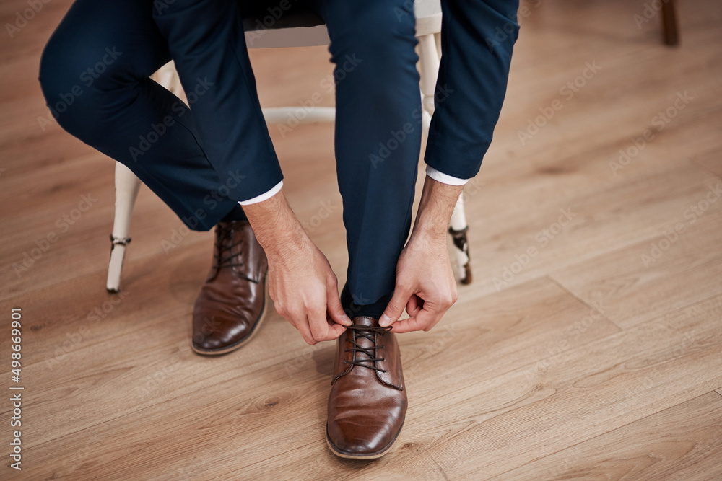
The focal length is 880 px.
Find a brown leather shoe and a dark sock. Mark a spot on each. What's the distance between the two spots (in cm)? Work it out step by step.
Brown leather shoe: at (366, 392), depth ≈ 116.4 cm
Dark sock: at (363, 308), depth ≈ 117.6 cm
Difference across the image ≈ 11.1 cm
Depth difference = 117.6 - 116.4 = 1.2 cm
Total distance = sqrt(difference across the image^2 + depth difference^2) = sqrt(11.1^2 + 1.2^2) = 11.2 cm
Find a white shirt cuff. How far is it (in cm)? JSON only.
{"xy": [444, 177], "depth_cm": 111.6}
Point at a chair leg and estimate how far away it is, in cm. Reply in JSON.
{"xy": [427, 105], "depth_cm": 132.9}
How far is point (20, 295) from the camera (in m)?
1.458
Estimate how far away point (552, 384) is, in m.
1.221
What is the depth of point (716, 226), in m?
1.482
